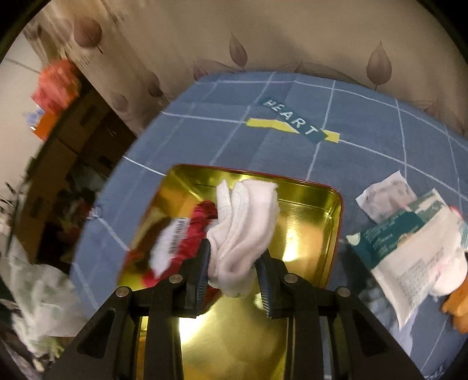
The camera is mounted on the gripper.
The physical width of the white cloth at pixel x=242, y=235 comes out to 39 millimeters.
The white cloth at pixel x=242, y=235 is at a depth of 107 millimeters.
